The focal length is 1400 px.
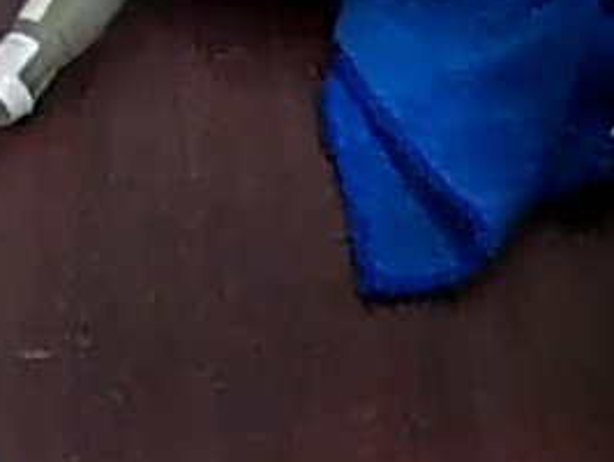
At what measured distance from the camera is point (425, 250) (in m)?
0.438

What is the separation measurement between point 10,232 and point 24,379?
5.6 centimetres

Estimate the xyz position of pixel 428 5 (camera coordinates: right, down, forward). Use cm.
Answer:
(4.2, -7.8, 48.3)

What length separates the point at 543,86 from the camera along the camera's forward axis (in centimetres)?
45.6

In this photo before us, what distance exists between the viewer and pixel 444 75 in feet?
1.539

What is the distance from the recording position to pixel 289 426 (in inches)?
16.19

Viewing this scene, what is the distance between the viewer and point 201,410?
0.417 m

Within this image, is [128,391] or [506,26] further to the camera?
[506,26]

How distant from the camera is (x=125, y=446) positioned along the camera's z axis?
1.328 ft

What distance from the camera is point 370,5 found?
19.31 inches

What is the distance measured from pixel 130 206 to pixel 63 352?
0.196 feet

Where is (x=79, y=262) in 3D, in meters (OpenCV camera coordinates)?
(-0.073, 0.010, 0.448)

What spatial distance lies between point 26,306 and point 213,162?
0.271 ft

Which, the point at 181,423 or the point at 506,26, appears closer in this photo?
the point at 181,423

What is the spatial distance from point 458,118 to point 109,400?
0.146 m

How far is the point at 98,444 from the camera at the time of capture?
1.327ft

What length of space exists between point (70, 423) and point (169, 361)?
0.038m

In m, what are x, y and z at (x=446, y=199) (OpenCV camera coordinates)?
(0.045, -0.010, 0.447)

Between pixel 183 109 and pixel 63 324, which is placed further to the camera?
pixel 183 109

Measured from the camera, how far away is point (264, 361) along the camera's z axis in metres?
0.428
